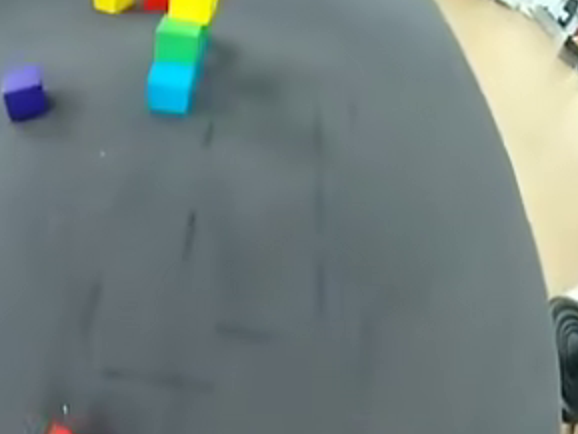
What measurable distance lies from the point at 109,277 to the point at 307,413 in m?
0.13

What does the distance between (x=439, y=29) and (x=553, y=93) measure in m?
2.79

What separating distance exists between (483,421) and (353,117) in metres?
0.26

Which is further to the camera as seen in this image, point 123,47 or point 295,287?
point 123,47

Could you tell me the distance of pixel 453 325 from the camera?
26.5 cm

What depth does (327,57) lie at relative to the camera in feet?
1.34

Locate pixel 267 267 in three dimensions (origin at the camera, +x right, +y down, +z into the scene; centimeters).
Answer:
(-1.3, 3.0, 25.0)

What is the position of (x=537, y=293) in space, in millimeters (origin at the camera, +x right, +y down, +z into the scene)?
(211, 51, 308)

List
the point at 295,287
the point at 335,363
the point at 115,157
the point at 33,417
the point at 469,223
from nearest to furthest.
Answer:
the point at 33,417 → the point at 335,363 → the point at 295,287 → the point at 115,157 → the point at 469,223

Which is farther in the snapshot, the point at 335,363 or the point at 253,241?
the point at 253,241

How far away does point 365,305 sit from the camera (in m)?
0.25

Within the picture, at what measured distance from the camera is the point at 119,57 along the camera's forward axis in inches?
13.25

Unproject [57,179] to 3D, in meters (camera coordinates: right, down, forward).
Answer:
(-0.149, -0.031, 0.249)

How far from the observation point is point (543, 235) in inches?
64.60

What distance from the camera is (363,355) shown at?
23.4 cm

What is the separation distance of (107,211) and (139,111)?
0.10 m

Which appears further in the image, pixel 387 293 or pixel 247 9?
pixel 247 9

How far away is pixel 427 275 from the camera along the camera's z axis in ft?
0.92

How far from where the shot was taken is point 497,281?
300 millimetres

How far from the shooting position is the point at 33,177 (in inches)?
9.63

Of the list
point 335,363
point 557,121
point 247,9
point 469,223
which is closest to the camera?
point 335,363

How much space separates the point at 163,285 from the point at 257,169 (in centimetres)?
10.9

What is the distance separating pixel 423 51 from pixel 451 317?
1.176ft
